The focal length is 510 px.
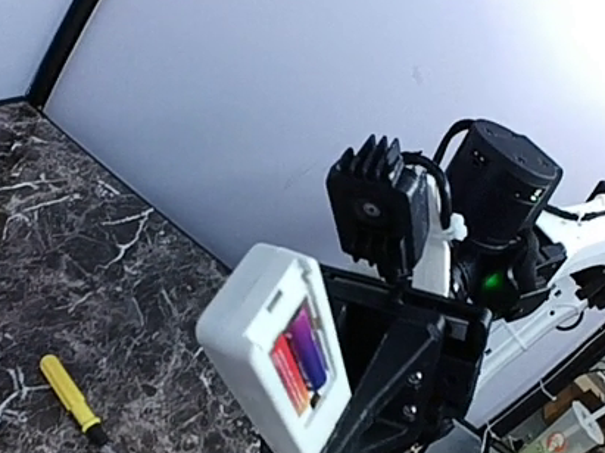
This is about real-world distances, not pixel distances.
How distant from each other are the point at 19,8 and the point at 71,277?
1.365ft

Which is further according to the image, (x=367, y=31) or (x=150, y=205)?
(x=150, y=205)

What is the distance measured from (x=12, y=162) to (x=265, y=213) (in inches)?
15.30

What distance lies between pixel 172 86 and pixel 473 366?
0.673m

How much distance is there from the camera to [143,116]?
2.582ft

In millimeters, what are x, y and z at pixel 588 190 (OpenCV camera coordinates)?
(421, -55, 664)

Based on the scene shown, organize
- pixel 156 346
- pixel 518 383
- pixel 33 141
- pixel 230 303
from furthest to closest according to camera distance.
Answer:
pixel 518 383, pixel 33 141, pixel 156 346, pixel 230 303

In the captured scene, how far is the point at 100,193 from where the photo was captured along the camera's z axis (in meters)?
0.687

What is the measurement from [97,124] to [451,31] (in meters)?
0.588

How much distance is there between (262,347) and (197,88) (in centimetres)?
69.0

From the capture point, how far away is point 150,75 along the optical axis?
0.763 metres

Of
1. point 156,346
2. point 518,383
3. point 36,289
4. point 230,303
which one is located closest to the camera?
point 230,303

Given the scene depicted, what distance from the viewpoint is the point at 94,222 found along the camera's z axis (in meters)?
0.631

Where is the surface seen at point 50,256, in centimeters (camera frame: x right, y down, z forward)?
(-28.9, 3.3, 53.1)

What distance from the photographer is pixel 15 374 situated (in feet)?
1.283

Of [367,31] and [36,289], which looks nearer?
[36,289]

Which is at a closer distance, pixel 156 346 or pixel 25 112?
pixel 156 346

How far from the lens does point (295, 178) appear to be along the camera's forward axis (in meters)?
0.762

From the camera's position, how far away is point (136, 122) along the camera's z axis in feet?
2.599

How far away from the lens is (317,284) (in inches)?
5.56

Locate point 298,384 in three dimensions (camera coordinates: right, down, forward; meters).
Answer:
(-0.001, 0.047, 0.147)

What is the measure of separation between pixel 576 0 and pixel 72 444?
0.799 meters

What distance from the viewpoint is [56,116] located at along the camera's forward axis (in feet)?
2.708
